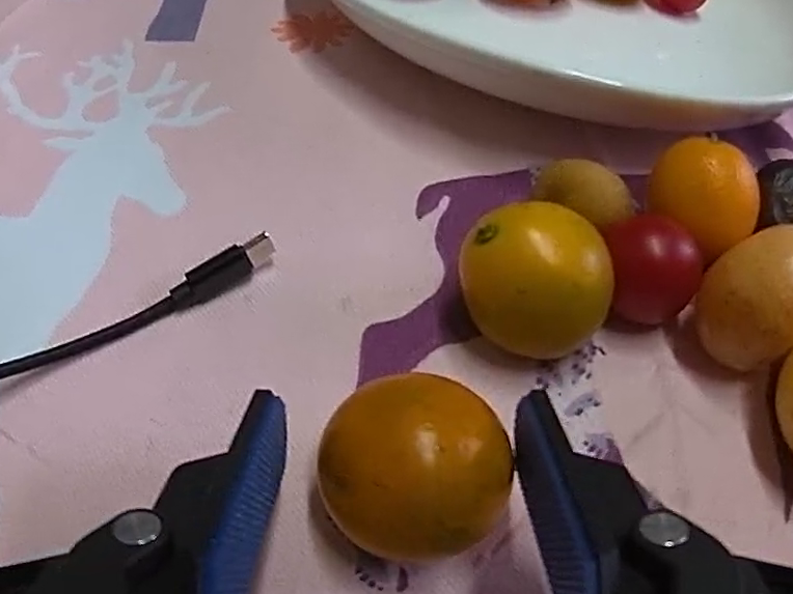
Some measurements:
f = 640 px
Suppose the big orange near x=704, y=184 and the freshly dropped orange near x=415, y=455 switched positions. On which side of the big orange near x=704, y=184 would the freshly dropped orange near x=415, y=455 then be, left or right?
right
If the freshly dropped orange near x=415, y=455 were pushed sideways until it fit snugly against the big orange near x=704, y=184, which way would it travel in the photo, left or right?
right
Tearing strips off a print of this image starting at its bottom, which of the freshly dropped orange near x=415, y=455 or the big orange near x=704, y=184 is torn away first?
the freshly dropped orange
With +z pointing forward from the camera, does the big orange near x=704, y=184 have the lesser z coordinate compared with the freshly dropped orange near x=415, y=455?
no
